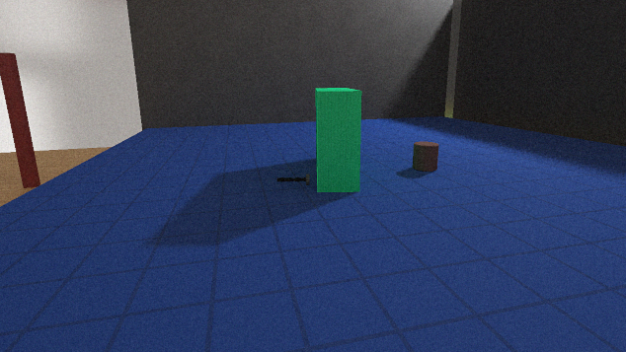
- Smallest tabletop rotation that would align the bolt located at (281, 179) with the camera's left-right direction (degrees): 0°
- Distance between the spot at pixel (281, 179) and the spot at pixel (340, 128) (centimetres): 10.2 cm
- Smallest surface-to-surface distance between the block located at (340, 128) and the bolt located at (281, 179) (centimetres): 1.0 cm
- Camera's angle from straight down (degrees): 73°
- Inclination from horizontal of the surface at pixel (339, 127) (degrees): 90°
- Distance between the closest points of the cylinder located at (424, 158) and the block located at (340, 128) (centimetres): 9.2 cm
